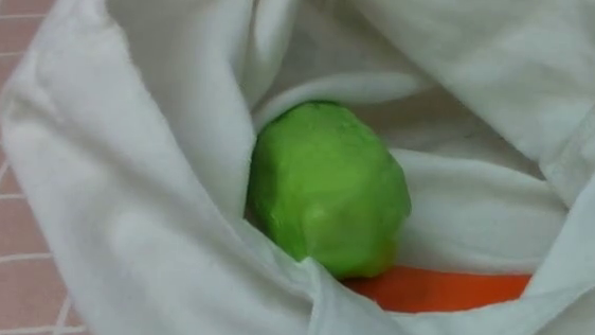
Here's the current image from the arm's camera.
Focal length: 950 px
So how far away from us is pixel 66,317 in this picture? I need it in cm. 33.5 cm
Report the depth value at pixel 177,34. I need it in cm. 27.6 cm
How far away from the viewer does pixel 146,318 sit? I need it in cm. 24.2 cm
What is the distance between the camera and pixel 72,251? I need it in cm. 24.5 cm
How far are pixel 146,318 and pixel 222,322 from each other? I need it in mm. 19 mm
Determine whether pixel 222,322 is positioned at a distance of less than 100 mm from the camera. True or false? False
